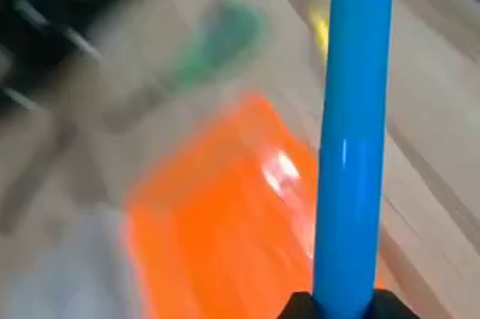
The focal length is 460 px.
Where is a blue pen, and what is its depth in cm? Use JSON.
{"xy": [351, 150], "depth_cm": 9.3}
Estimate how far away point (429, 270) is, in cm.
25.2
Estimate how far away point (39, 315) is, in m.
0.401
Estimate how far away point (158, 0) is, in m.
0.519
